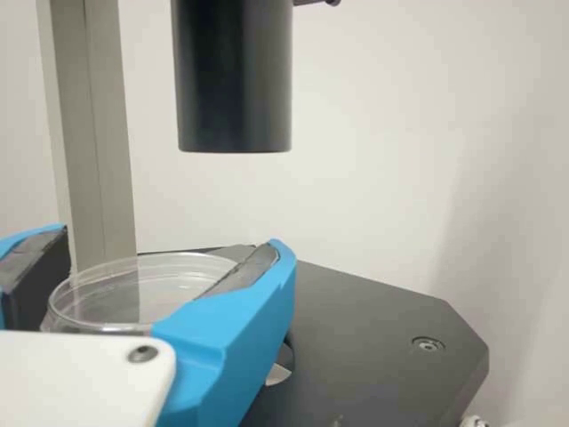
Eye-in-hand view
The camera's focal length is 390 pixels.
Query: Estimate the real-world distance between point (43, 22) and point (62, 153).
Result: 7.0 cm
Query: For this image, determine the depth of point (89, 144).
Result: 23.4 cm
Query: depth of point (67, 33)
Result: 21.4 cm
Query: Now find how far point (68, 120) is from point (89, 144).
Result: 1.7 cm
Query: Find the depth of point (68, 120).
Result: 22.6 cm
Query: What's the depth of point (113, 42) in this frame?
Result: 23.1 cm
